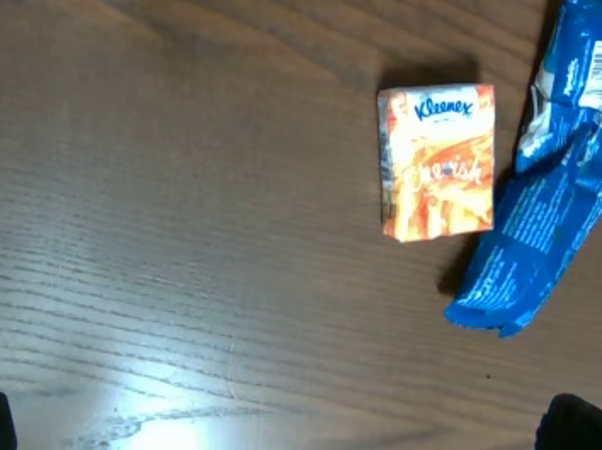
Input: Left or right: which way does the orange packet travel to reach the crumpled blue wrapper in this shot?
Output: right
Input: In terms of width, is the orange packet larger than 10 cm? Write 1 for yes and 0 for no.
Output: 0
